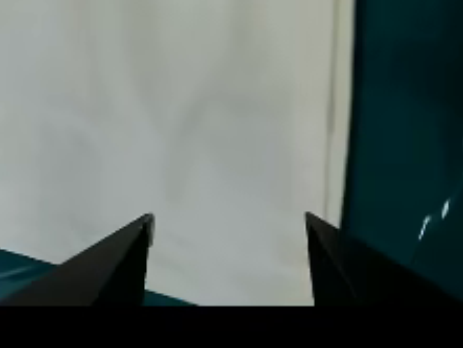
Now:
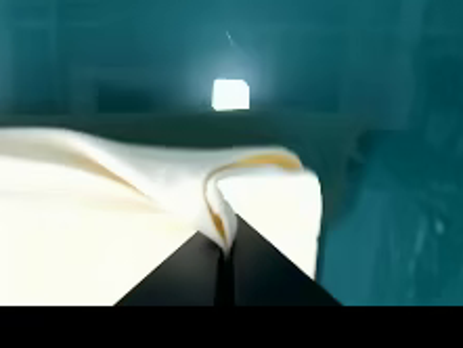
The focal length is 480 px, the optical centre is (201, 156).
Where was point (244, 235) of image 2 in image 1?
on the gripper
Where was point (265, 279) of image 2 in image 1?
on the gripper
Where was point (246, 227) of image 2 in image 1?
on the gripper
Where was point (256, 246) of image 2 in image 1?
on the gripper
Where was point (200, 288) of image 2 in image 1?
on the gripper
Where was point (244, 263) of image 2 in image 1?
on the gripper
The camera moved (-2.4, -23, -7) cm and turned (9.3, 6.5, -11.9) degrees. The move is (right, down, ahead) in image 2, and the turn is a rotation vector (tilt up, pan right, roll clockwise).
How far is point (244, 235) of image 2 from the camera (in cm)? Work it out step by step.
Same point in image 1: it moves with the camera, so can't triangulate
Estimated depth ≈ 14.7 cm
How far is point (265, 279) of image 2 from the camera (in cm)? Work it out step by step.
Same point in image 1: it moves with the camera, so can't triangulate
Estimated depth ≈ 11.7 cm
